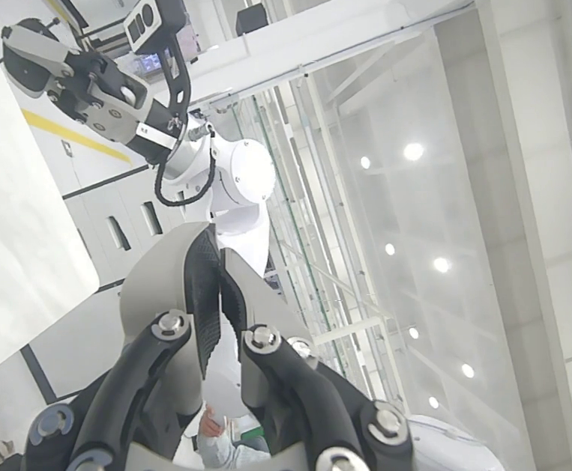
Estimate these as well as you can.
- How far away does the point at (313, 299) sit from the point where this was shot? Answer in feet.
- 16.5 feet
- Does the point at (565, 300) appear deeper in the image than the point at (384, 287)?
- No
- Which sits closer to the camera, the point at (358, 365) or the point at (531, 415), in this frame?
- The point at (531, 415)
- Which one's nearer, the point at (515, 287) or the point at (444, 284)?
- The point at (515, 287)
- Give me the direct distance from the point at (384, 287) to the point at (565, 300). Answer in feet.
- 6.6 feet
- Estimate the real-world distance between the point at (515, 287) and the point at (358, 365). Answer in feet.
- 6.9 feet
